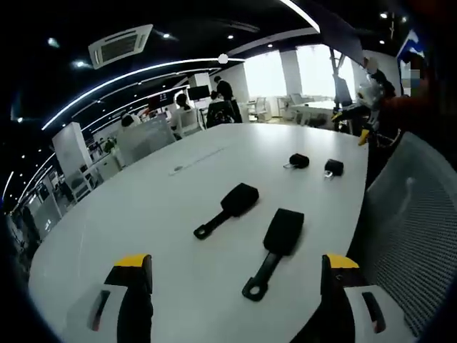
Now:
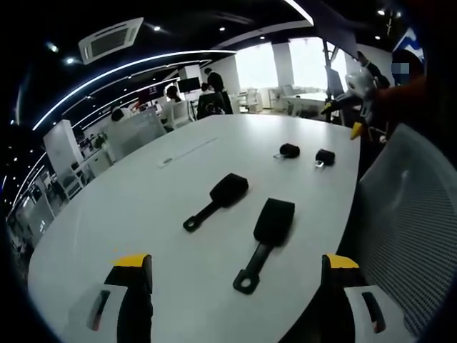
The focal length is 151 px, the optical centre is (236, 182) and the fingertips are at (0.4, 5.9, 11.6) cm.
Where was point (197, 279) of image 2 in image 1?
[206, 285]
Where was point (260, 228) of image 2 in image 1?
[270, 237]
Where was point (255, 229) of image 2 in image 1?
[265, 239]
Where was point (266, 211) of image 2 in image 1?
[276, 221]
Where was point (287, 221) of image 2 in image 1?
[296, 231]
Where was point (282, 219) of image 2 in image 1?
[291, 229]
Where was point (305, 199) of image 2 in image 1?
[314, 208]
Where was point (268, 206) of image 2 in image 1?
[278, 216]
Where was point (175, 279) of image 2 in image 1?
[183, 284]
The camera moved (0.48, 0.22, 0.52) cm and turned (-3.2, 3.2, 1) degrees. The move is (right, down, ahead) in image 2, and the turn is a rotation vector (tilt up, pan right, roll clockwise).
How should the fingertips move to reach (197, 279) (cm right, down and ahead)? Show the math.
In image 1: (206, 285)
Lens distortion: too large to triangulate
Depth by eye ≈ 18.1 cm
Right of the camera ≈ -5.6 cm
Down from the camera ≈ 14.1 cm
From the fingertips = (right, down, depth) - fingertips = (-5.6, 14.1, 18.1) - (0.4, 5.9, 11.6) = (-6.0, 8.2, 6.5) cm
Would the fingertips close on that exact spot? no
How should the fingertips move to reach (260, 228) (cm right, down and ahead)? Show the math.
In image 1: (270, 237)
Lens distortion: small
Corrected for the turn = (270, 237) rotated by (3.2, -3.2, -1) degrees = (262, 227)
Disparity in x = 262 - 260 = 2 px, too small to triangulate
Depth by eye ≈ 21.7 cm
Right of the camera ≈ 3.7 cm
Down from the camera ≈ 6.9 cm
From the fingertips = (right, down, depth) - fingertips = (3.7, 6.9, 21.7) - (0.4, 5.9, 11.6) = (3.3, 1.0, 10.1) cm
Would the fingertips close on that exact spot? no
